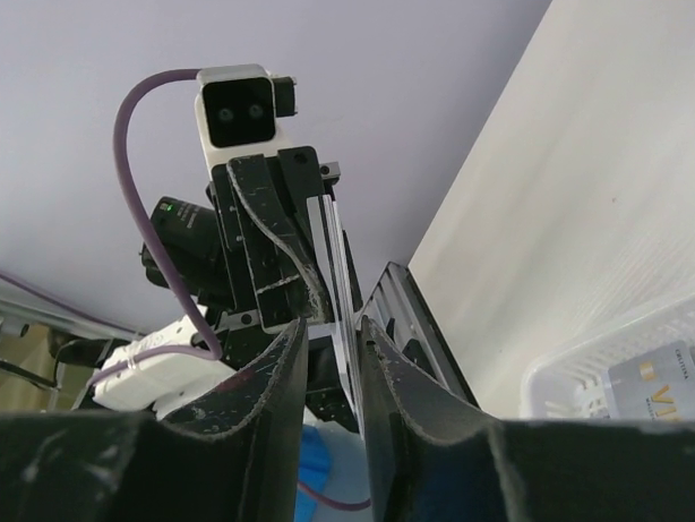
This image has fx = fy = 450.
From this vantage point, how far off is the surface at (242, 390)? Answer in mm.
86 millimetres
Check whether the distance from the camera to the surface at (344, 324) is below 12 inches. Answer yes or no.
Yes
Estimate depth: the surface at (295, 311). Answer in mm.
228 millimetres
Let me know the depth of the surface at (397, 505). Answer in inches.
2.7 inches
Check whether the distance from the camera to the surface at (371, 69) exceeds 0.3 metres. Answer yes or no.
Yes
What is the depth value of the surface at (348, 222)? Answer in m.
0.738 metres
